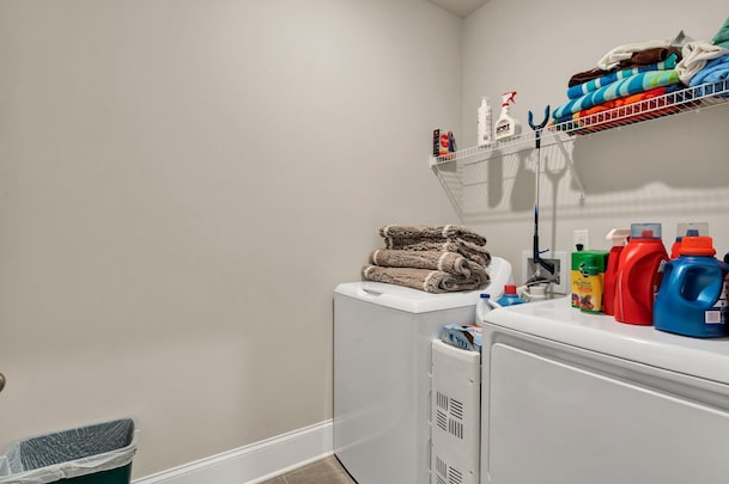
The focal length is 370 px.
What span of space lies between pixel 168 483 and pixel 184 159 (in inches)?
49.7

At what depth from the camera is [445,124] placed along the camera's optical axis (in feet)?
7.27

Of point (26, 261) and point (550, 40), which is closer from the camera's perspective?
point (26, 261)

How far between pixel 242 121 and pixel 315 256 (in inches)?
26.8

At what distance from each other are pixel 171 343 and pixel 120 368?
180mm

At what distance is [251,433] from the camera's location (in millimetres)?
1622

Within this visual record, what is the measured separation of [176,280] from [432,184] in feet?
4.71

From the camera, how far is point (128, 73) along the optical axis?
1360 mm

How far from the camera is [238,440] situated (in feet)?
5.23

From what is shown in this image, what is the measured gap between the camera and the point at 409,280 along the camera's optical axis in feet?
5.01

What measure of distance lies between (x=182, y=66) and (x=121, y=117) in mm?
310

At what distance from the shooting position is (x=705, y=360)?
0.65 metres

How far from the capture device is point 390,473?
1.37m

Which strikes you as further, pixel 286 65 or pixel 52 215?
pixel 286 65

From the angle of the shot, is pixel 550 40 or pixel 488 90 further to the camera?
pixel 488 90

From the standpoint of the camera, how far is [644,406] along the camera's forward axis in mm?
709

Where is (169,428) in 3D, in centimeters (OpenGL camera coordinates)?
(-76, -73, -145)

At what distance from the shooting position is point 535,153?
1.81 m

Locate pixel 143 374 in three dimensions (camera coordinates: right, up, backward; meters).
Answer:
(-0.84, -0.50, -1.41)

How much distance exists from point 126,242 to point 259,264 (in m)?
0.50

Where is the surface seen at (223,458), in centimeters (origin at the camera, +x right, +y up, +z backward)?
(-59, -91, -155)

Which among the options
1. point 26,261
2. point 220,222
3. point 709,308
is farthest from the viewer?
point 220,222

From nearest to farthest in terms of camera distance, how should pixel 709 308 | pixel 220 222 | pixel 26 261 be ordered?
pixel 709 308 → pixel 26 261 → pixel 220 222
